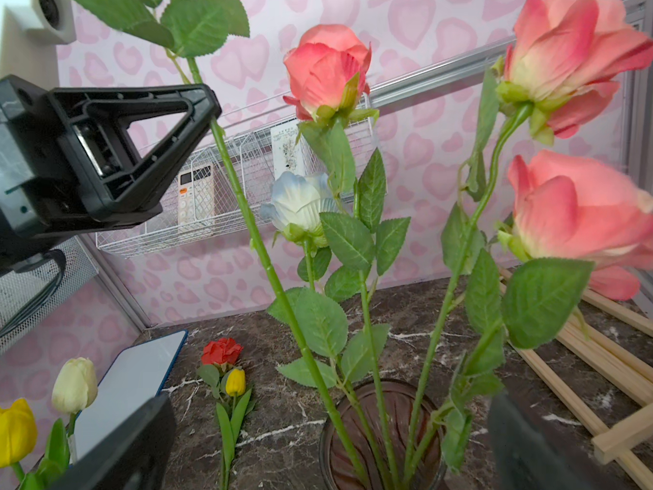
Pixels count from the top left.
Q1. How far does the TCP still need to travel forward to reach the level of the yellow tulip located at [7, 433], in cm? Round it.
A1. About 9 centimeters.

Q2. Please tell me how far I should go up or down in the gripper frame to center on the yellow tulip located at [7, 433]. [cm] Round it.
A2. Down by 15 centimeters.

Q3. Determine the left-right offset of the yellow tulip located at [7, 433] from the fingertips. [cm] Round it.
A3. Left by 25 centimeters.

